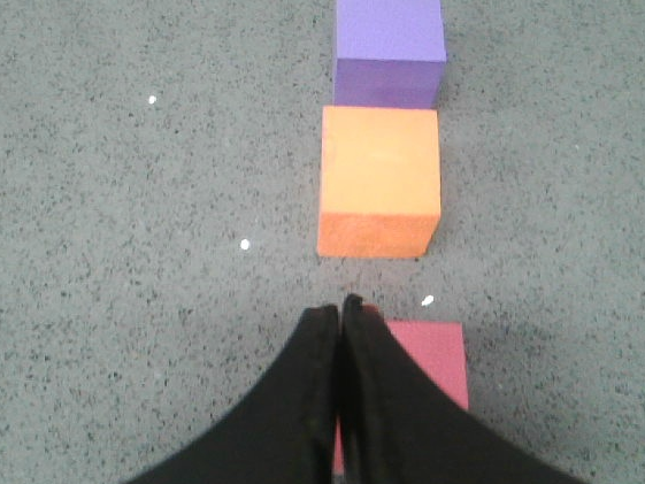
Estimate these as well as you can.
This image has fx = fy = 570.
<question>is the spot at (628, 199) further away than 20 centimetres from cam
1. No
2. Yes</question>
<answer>2.</answer>
